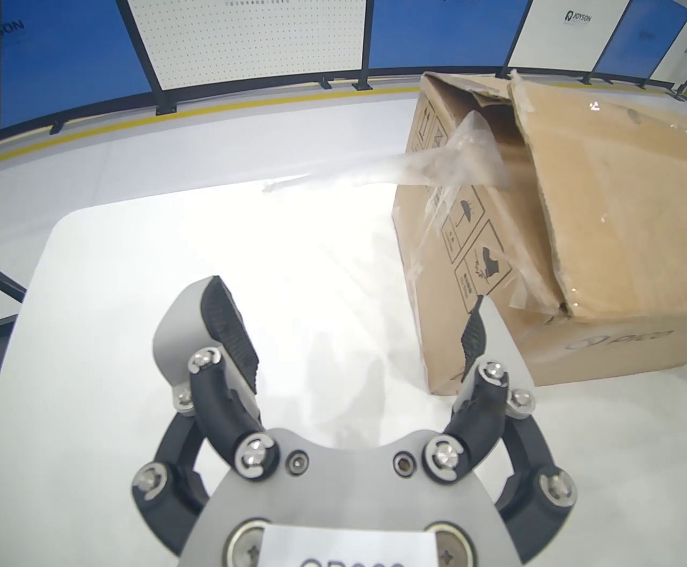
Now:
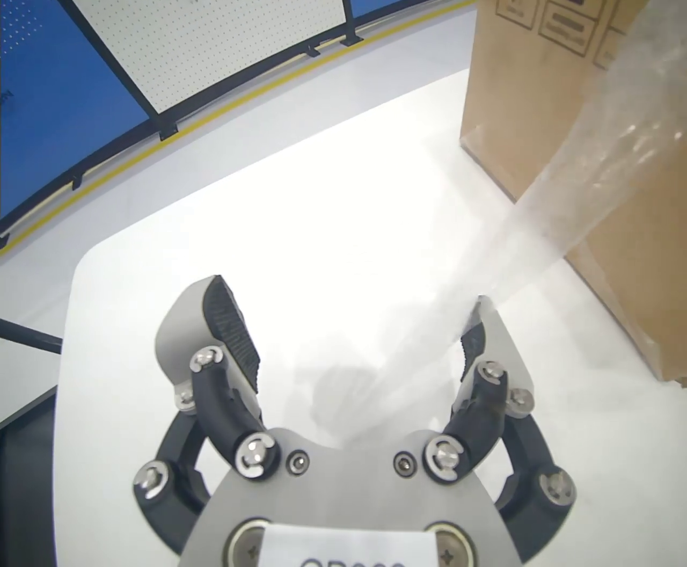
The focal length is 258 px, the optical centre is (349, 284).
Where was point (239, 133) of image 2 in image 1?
[235, 133]
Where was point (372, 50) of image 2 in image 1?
[378, 100]
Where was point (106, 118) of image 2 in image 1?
[107, 78]
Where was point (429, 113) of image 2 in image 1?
[372, 188]
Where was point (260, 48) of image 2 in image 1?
[278, 65]
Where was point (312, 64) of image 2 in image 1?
[322, 95]
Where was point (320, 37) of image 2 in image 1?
[335, 74]
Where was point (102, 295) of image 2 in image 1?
[76, 252]
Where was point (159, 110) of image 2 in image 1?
[164, 87]
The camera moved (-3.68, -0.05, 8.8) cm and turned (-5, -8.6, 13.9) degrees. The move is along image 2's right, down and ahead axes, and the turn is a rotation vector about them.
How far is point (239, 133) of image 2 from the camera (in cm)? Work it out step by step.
Match in image 1: (235, 133)
Lens distortion: small
Without the rotation = (235, 133) rotated by (5, 8.6, -13.9) degrees = (240, 140)
Disparity in y = 140 - 133 = 7 px, too small to triangulate
Depth by eye ≈ 151.7 cm
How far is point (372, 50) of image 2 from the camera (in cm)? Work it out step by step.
Match in image 1: (378, 100)
Lens distortion: too large to triangulate
Depth by eye ≈ 171.1 cm
